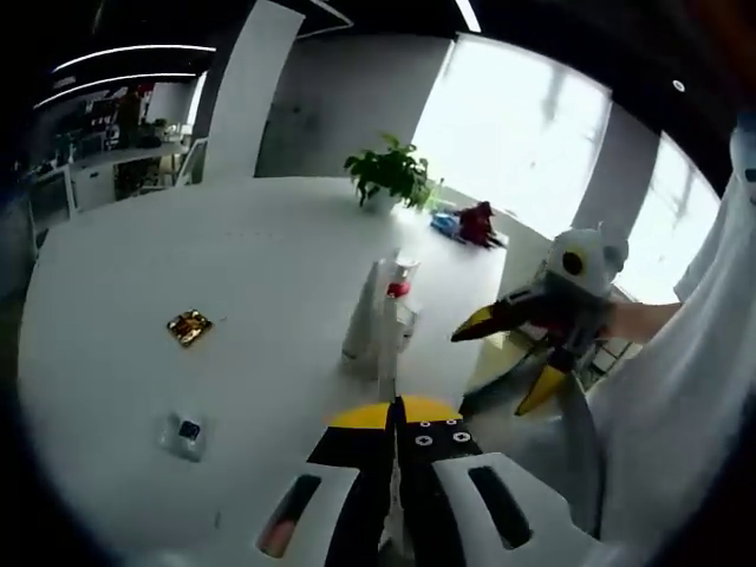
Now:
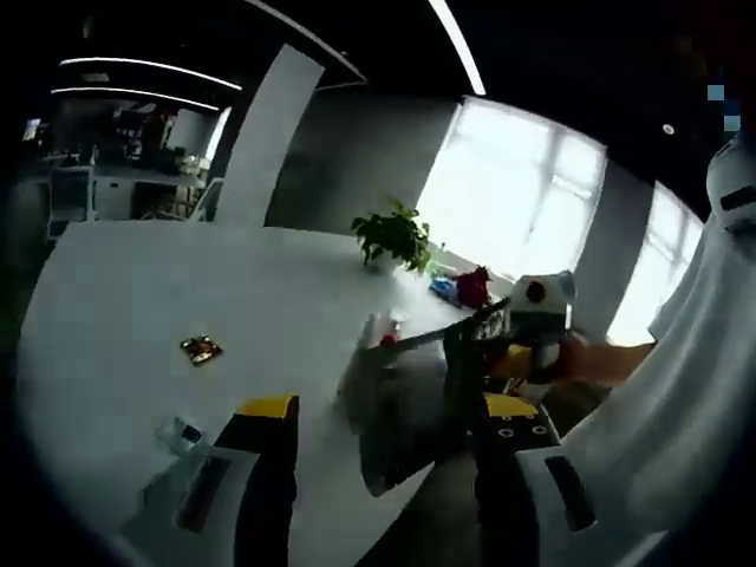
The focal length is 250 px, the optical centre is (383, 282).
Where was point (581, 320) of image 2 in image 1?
hidden
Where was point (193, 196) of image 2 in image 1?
[177, 163]
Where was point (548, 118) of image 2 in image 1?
[549, 57]
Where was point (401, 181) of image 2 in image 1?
[394, 119]
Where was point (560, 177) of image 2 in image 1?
[562, 115]
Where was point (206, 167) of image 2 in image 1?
[188, 132]
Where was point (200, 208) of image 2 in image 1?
[184, 173]
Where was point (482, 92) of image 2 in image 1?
[477, 29]
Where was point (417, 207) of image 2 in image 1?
[413, 142]
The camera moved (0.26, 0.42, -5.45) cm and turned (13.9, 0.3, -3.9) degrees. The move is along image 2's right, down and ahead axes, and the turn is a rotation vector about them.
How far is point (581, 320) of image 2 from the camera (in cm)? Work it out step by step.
Match in image 1: hidden, so can't triangulate
Depth ≈ 184.0 cm
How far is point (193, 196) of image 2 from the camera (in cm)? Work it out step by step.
Match in image 1: (177, 163)
Lens distortion: too large to triangulate
Depth ≈ 234.1 cm
